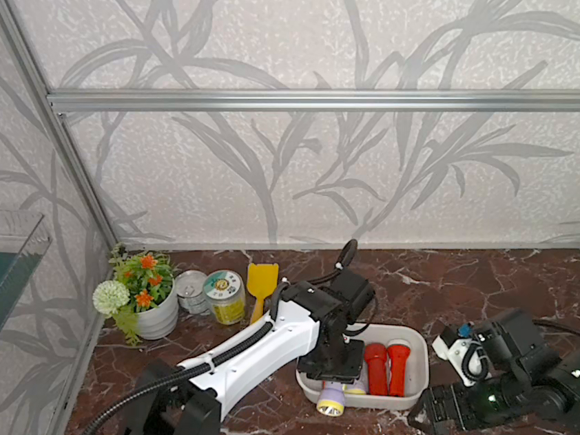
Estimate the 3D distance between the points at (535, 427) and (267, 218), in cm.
73.6
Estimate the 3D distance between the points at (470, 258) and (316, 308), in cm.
68.3
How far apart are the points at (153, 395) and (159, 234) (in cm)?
82.6
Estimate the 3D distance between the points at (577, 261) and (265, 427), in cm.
82.8
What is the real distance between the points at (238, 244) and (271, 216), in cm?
12.1
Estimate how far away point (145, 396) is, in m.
0.47
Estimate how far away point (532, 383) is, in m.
0.56
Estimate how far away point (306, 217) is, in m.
1.21
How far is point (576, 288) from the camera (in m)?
1.16
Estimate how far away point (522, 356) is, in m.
0.58
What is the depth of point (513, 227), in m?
1.25
